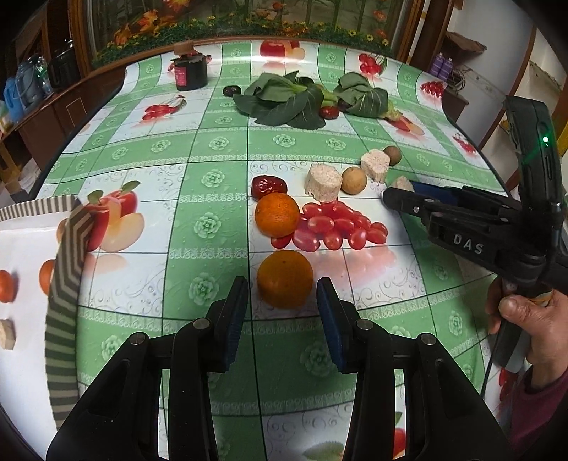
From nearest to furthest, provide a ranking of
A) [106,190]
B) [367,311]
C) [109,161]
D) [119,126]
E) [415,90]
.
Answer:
[367,311]
[106,190]
[109,161]
[119,126]
[415,90]

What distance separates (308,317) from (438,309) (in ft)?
0.368

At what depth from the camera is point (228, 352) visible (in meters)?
0.072

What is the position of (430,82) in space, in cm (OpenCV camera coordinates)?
(37.1, -37.1, 35.1)

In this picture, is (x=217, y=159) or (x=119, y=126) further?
(x=119, y=126)

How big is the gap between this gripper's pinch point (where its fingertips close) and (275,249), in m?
0.031

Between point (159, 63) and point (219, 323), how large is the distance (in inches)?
20.17

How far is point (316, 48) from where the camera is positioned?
1.063ft

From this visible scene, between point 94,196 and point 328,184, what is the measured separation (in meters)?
0.225

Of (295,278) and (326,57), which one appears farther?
(326,57)

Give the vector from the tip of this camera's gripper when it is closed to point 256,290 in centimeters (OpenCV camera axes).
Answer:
(-1.5, 0.2, 0.4)

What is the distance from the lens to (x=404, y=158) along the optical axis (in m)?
0.237

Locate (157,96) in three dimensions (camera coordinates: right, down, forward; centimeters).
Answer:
(-21.1, -23.1, 27.8)

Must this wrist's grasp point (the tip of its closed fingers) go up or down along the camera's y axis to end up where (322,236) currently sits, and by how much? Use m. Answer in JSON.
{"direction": "up", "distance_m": 0.031}

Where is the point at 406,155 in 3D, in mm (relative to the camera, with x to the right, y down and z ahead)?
(164, -100, 241)

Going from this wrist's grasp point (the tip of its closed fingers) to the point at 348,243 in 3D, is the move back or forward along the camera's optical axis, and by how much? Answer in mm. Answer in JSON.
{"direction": "forward", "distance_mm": 29}

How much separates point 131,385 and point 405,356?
0.309 feet

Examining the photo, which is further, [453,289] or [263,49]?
[263,49]

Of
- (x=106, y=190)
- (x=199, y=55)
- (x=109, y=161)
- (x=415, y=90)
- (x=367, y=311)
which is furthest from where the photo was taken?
(x=415, y=90)

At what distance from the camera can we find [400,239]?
16.7 cm

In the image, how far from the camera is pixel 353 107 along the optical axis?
0.263 meters

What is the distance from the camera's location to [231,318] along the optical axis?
0.084 metres

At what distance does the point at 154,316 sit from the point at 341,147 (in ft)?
0.774

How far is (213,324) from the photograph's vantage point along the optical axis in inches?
3.11

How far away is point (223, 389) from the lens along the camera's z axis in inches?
3.90

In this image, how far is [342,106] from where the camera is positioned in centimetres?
27.1
